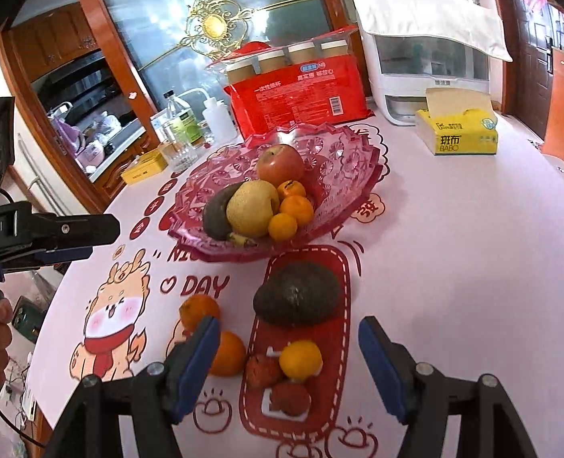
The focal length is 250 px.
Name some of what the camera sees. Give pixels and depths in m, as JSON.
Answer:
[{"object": "pink bowl", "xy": [349, 167], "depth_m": 0.307}, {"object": "counter", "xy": [469, 279], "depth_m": 0.190}]

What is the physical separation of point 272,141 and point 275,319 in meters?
0.30

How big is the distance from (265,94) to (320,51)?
0.482 ft

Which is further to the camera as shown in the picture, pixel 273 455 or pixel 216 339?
pixel 273 455

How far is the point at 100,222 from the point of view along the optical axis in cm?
11.6

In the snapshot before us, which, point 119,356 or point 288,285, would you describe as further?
point 119,356

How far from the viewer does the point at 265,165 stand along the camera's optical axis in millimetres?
333

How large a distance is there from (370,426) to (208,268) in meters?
0.26

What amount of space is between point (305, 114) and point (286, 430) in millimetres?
525

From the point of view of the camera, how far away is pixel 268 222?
27.5cm

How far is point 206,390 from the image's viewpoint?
7.67 inches

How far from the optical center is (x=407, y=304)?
20.0cm

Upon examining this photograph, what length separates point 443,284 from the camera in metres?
0.20

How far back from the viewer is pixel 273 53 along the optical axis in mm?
406

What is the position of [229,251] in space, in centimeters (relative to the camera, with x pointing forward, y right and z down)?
(22.6, -4.9, 2.1)

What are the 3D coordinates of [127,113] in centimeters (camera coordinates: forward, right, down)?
(176.9, -143.3, -111.7)

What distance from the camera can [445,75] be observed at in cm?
31.1

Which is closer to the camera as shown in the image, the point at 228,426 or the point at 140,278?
the point at 228,426
